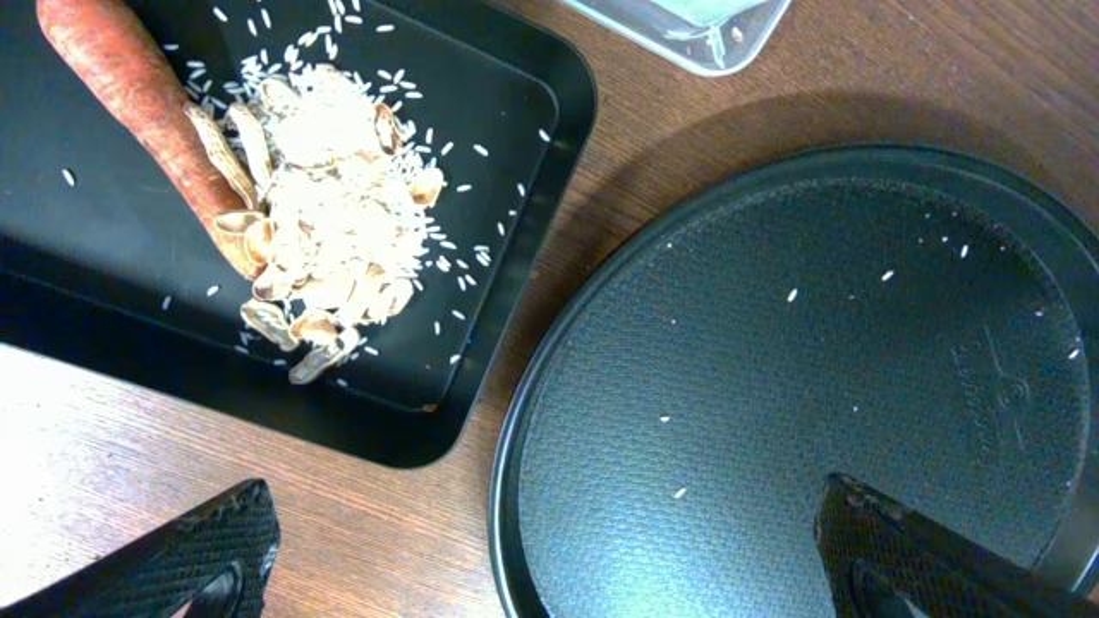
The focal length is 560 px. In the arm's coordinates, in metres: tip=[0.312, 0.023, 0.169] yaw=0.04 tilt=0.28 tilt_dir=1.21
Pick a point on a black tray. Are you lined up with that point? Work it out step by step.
Black tray: at (109, 249)
Spot straight below the gripper: (511, 322)
Gap right in the picture: about -0.174 m
Gap up in the picture: about 0.028 m
Picture right, in the arm's axes = (cos(yaw), sin(yaw)) = (cos(0.04), sin(0.04)) = (0.999, 0.040)
Picture up, in the arm's axes = (-sin(yaw), cos(yaw)) = (-0.040, 0.999)
Move = gap right * picture right + gap up * picture up = -0.174 * (0.999, 0.040) + 0.028 * (-0.040, 0.999) = (-0.175, 0.021) m
Target = tip + move = (0.312, 0.023) + (-0.175, 0.021) = (0.137, 0.044) m
Length of the move = sqrt((-0.175)^2 + 0.021^2) = 0.176 m
Lined up (within 0.02 m)? 0.176 >= 0.02, so no
